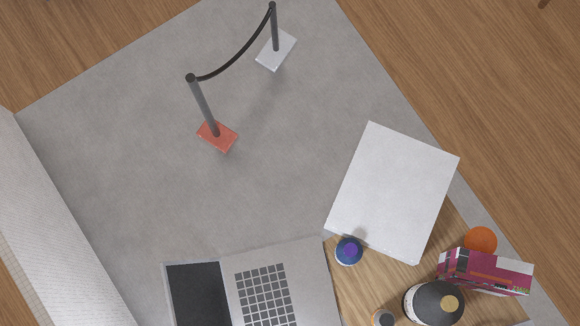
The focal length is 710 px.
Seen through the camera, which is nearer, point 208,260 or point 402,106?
point 208,260

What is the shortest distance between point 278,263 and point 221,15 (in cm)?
61.7

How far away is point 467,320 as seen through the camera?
1.572 metres

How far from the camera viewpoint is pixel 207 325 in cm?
147.4

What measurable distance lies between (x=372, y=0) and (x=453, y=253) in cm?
145.0

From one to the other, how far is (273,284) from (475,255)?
451 mm

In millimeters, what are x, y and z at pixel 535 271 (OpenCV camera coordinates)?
(852, 378, 2455)

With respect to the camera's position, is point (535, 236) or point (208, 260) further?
point (535, 236)

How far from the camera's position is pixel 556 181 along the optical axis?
251.7cm

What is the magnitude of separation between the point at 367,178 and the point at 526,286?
397 mm

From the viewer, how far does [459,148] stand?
2.545 m

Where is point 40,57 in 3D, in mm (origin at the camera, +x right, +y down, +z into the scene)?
(-928, -391, 2630)

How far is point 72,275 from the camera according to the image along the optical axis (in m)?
1.318

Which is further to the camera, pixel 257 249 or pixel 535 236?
pixel 535 236

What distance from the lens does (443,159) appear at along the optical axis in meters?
1.560

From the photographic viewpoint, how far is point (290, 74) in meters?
1.691

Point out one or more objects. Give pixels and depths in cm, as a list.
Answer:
- box (392, 193): 154.6 cm
- bottle (433, 303): 131.5 cm

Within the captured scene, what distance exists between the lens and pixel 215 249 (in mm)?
1610
